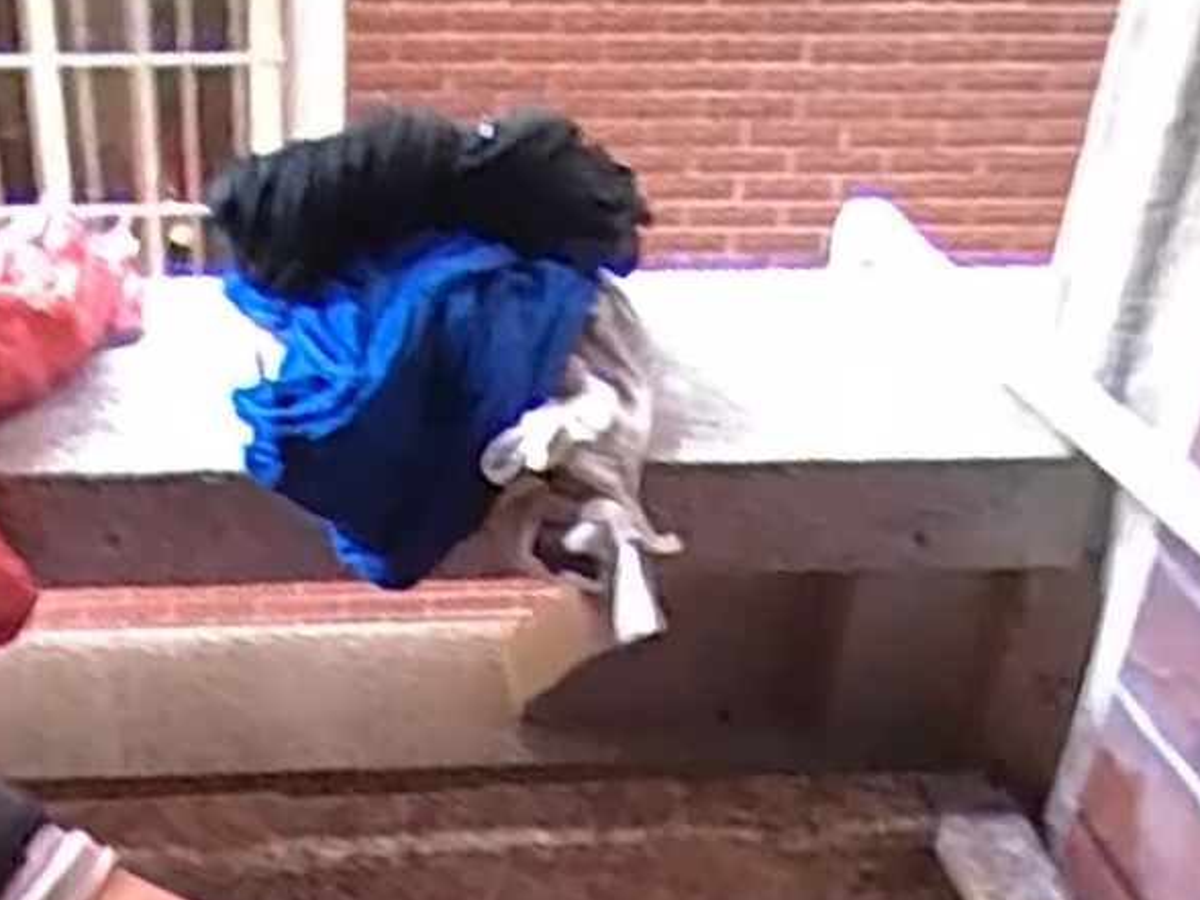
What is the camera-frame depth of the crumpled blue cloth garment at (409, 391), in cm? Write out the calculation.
Opposite edges: (222, 290), (598, 290)
Actual size parallel to the image plane ≈ 14.5 cm
Size in the image = 598 - 222 = 376 px
Focal length ≈ 1610 px
Distance from the camera = focal length · actual size / size in the image = 1610 · 14.5 / 376 = 62.1 cm
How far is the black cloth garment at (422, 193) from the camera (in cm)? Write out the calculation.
Opposite edges: (207, 217), (638, 184)
Actual size parallel to the image plane ≈ 16.7 cm
Size in the image = √((638 - 207)² + (217 - 184)²) = 432 px
Distance from the camera = focal length · actual size / size in the image = 1610 · 16.7 / 432 = 62.2 cm
